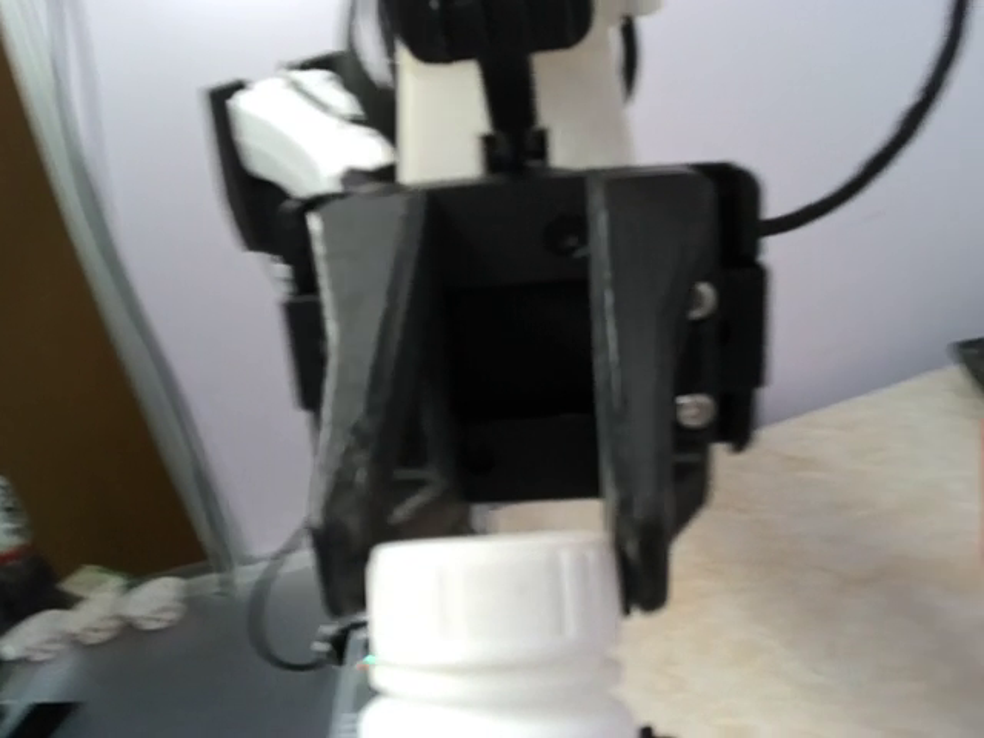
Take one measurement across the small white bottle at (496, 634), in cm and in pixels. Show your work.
Actual size ~ 2.7 cm
Edges: (369, 634), (618, 634)
Size in the image = 618 - 369 = 249 px
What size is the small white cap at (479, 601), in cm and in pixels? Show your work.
Actual size ~ 2.8 cm
Edges: (367, 608), (619, 593)
Size in the image = sqrt((619 - 367)**2 + (608 - 593)**2) = 252 px
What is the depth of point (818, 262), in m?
0.801
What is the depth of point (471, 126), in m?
0.162
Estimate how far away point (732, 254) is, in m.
0.156
